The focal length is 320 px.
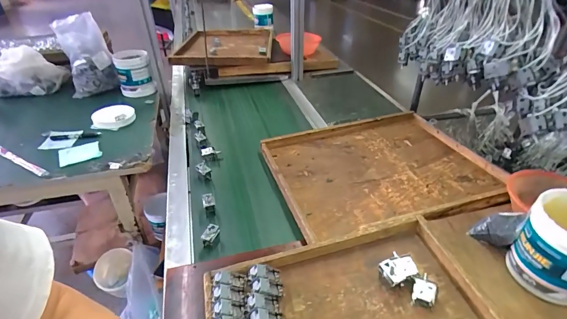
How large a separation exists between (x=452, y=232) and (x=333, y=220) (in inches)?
8.72

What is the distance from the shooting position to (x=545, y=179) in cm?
62.0

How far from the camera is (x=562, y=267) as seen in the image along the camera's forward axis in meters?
0.45

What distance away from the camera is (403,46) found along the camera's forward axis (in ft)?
3.19

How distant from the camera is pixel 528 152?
3.664 ft

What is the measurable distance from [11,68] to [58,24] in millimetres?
221

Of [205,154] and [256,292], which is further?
[205,154]

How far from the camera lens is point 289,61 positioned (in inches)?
48.37

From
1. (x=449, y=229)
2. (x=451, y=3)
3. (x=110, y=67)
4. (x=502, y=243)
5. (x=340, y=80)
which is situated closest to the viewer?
(x=502, y=243)

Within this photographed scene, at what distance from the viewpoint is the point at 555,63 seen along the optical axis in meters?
0.65

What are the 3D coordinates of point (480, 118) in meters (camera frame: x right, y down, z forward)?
(0.719, -0.149, 1.175)

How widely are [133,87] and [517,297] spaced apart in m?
1.14

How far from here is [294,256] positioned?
55.0 centimetres

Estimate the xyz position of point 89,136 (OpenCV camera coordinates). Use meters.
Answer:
(-0.540, -0.063, 0.893)

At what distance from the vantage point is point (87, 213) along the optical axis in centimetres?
115.4

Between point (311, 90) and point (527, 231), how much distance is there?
0.82m

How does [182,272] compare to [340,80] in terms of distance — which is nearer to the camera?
[182,272]

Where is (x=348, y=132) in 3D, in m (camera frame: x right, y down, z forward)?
(0.185, -0.078, 0.921)

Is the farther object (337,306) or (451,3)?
(451,3)

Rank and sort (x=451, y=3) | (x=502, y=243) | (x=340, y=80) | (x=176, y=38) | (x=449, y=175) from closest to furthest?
(x=502, y=243)
(x=449, y=175)
(x=451, y=3)
(x=340, y=80)
(x=176, y=38)

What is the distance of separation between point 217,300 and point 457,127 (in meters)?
1.18

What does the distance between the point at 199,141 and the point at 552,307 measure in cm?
79.8

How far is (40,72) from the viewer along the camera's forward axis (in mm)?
1042
